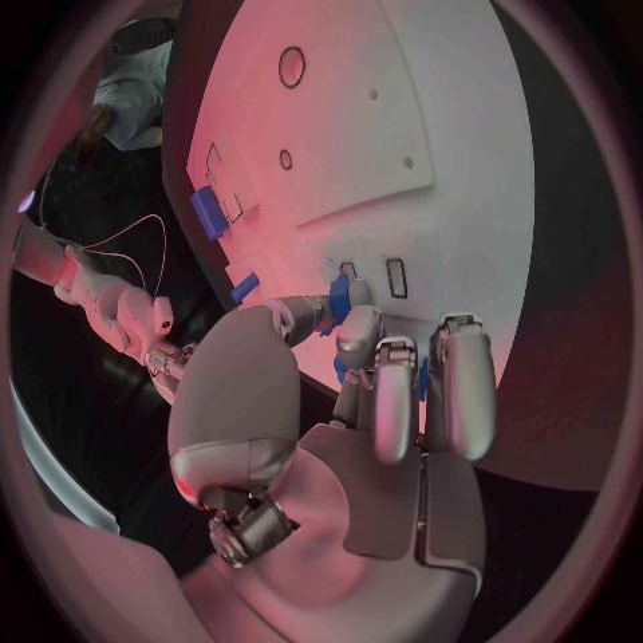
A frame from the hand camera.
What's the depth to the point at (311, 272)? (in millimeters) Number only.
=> 170
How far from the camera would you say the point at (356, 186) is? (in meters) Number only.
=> 0.093
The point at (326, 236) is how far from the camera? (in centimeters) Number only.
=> 13.7
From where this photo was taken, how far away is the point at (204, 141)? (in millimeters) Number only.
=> 156
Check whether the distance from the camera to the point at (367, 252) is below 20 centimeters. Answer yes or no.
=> Yes.
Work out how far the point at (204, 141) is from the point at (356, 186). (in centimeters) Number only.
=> 21.7
